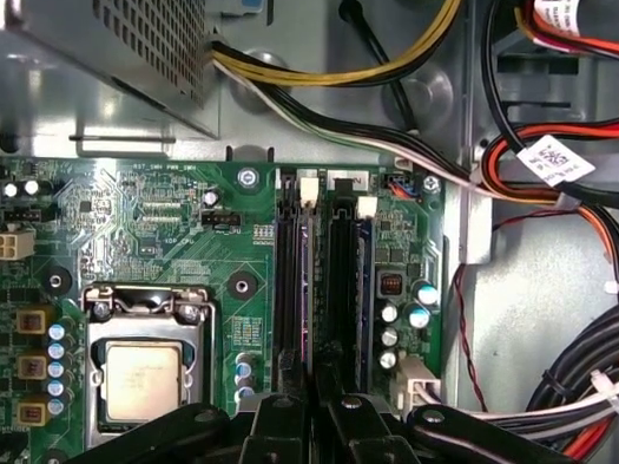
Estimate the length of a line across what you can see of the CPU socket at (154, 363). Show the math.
Actual span ≈ 5.1 cm
Edges: (85, 366), (215, 362)
Span in pixels = sqrt((215 - 85)^2 + (366 - 362)^2) = 130 px
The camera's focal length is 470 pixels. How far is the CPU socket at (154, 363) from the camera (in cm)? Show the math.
Depth = focal length * actual span / span in pixels = 470 * 5.1 / 130 = 18.4 cm
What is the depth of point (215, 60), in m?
0.176
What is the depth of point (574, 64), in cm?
19.1
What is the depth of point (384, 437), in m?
0.081
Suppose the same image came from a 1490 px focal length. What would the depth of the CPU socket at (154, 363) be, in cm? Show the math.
Depth = focal length * actual span / span in pixels = 1490 * 5.1 / 130 = 58.5 cm
